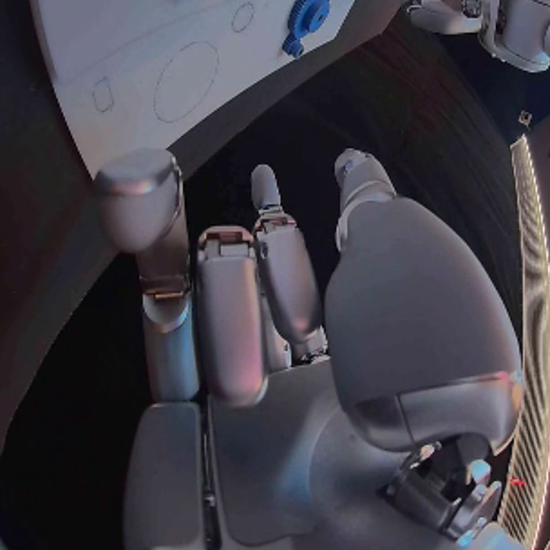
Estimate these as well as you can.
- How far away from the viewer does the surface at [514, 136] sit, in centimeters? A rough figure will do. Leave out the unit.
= 149
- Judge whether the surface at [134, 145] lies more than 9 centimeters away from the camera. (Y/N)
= Y.
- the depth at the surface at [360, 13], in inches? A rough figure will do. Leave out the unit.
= 13
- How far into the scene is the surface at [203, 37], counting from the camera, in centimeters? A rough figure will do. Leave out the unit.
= 14
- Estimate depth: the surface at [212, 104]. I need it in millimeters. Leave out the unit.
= 220
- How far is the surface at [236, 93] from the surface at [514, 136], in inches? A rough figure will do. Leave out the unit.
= 116
